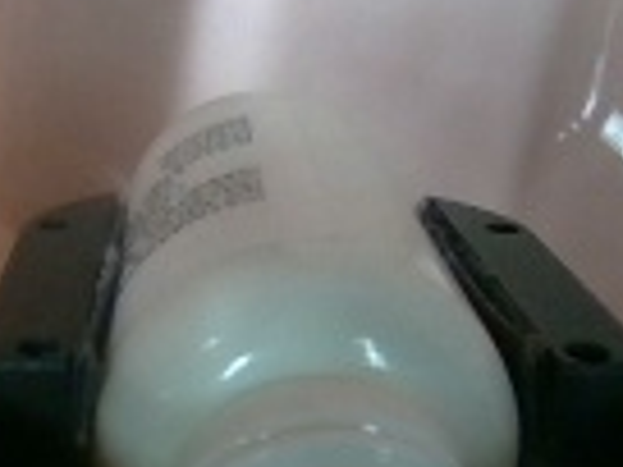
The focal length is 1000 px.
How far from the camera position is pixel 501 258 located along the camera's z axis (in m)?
0.10

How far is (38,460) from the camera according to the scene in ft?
0.25

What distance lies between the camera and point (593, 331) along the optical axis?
84mm

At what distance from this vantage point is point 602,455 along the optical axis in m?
0.08

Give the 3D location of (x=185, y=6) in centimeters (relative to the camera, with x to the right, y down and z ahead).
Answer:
(-2.1, -3.7, 16.2)

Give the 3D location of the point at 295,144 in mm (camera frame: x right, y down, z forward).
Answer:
(-2, -8, 95)

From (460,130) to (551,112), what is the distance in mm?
15

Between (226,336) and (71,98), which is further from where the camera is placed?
(71,98)

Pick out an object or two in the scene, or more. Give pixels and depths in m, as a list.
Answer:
- small white bottle [300, 354]: 0.074 m

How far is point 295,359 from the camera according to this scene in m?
0.07

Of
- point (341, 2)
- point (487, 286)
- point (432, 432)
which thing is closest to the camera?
point (432, 432)

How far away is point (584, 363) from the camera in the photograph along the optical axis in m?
0.08

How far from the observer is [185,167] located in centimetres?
9.5

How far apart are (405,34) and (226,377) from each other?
10.5 centimetres

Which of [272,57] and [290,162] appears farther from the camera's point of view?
[272,57]

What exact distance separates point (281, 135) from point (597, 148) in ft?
0.32

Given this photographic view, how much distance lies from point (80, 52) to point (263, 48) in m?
0.03

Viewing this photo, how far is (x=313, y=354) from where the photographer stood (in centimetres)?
7.4
